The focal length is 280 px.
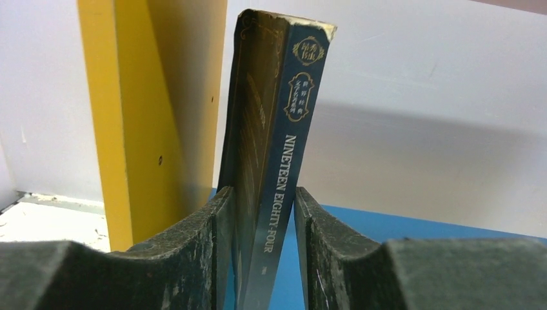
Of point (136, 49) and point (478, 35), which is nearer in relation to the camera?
point (136, 49)

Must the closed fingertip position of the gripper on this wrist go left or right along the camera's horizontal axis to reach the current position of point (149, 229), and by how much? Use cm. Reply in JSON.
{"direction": "left", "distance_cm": 6.5}

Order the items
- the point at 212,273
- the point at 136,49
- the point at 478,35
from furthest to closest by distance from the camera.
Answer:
1. the point at 478,35
2. the point at 136,49
3. the point at 212,273

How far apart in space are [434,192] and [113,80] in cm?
49.6

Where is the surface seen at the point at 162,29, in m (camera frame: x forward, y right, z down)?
(0.134, -0.055, -0.062)

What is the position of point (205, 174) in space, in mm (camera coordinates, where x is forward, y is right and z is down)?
(301, -75, 19)

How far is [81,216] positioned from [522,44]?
2.316 feet

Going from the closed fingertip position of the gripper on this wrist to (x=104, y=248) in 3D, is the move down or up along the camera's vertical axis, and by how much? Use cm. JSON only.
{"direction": "down", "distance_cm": 12.0}

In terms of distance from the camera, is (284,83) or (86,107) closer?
(284,83)

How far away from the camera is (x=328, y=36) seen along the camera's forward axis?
0.09m

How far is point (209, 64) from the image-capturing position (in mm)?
248

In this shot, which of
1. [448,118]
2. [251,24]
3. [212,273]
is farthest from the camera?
[448,118]

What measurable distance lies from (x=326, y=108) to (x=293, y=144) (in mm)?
317

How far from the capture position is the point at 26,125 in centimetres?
45.6

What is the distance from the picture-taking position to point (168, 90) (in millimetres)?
155

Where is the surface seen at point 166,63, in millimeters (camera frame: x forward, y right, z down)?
(145, -57, -49)

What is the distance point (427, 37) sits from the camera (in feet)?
1.19

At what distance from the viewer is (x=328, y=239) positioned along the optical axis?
77 mm

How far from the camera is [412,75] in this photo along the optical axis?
1.259 ft

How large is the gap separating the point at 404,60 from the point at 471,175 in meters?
0.23

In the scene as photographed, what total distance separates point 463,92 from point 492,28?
0.08 meters

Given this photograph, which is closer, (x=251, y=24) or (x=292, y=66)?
(x=292, y=66)

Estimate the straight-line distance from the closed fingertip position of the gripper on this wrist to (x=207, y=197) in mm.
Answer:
194

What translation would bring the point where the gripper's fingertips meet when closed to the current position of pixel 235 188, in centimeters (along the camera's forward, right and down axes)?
(1.9, -1.7, 0.0)

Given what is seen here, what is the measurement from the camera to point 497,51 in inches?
14.31

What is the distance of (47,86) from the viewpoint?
0.42 metres
